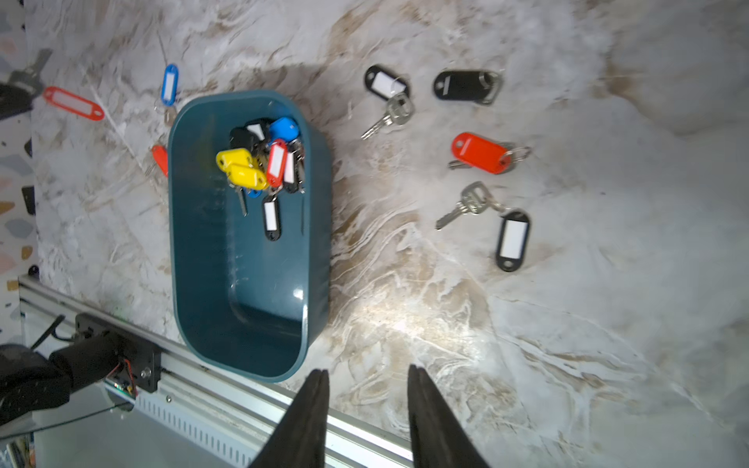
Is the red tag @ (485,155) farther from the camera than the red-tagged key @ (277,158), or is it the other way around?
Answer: the red-tagged key
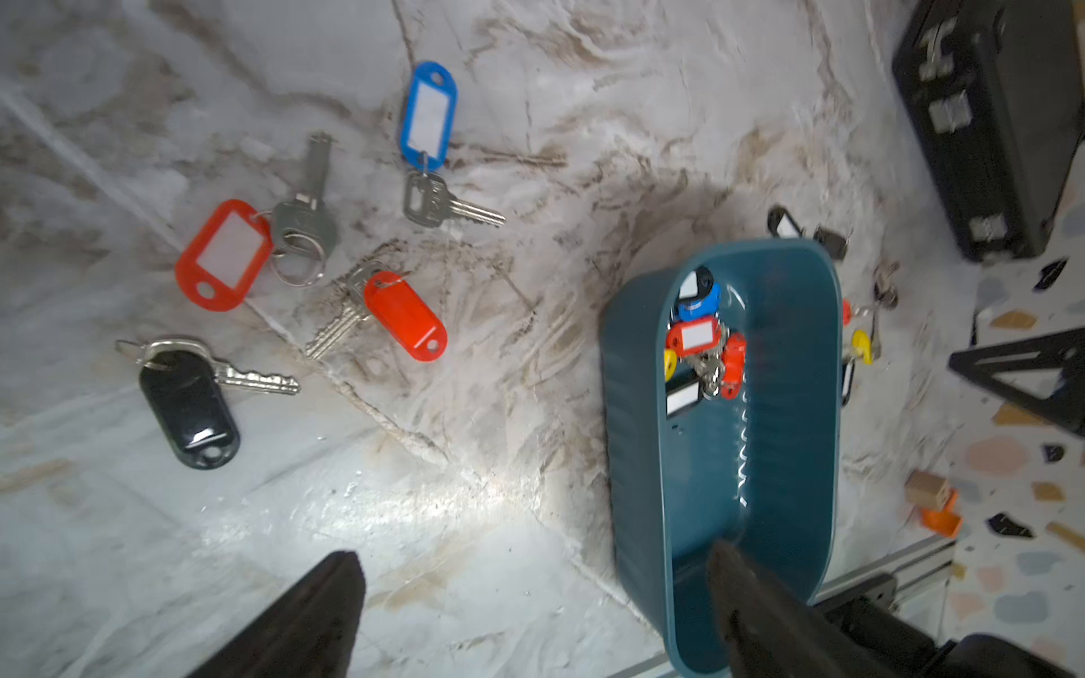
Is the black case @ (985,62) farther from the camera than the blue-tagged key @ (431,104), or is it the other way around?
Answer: the black case
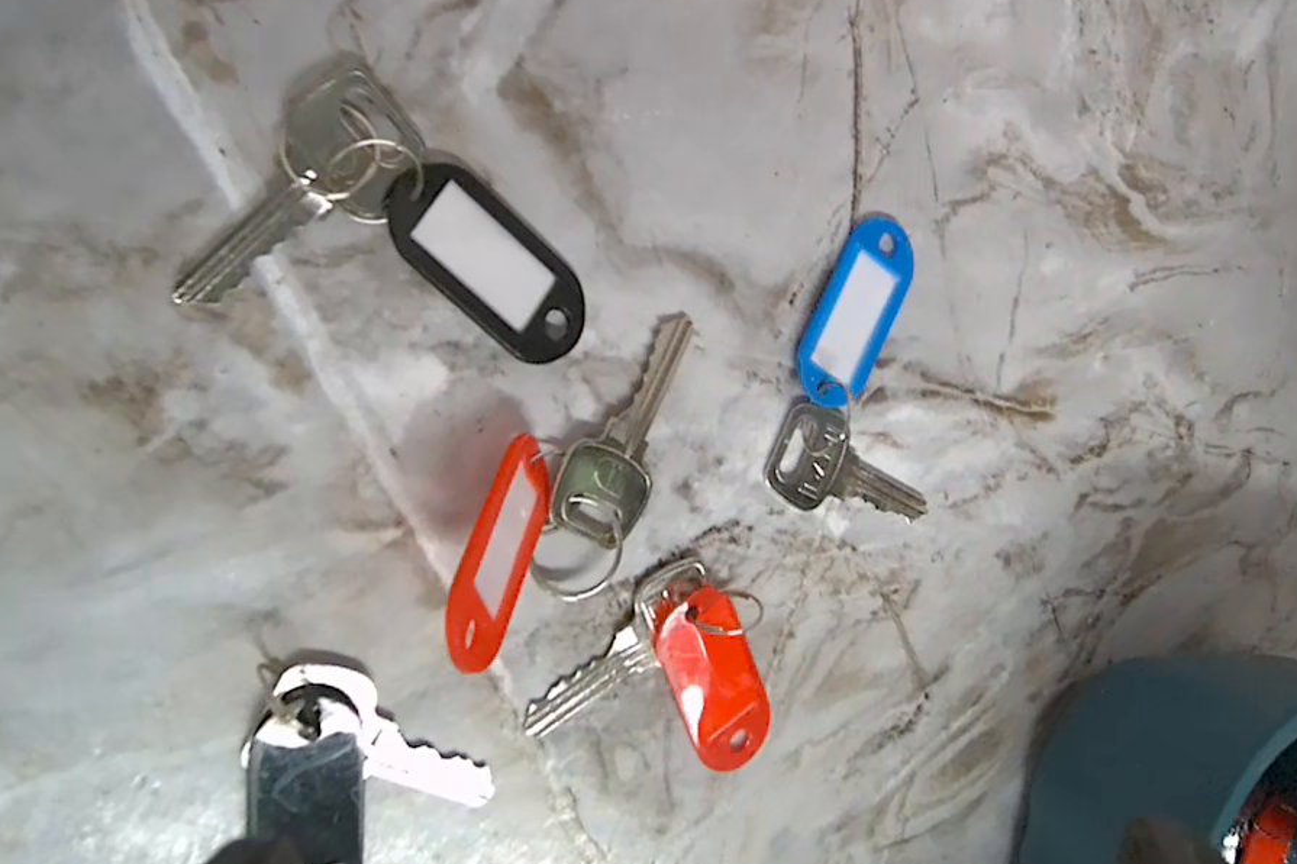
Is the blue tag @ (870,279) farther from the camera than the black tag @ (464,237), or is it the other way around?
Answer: the blue tag
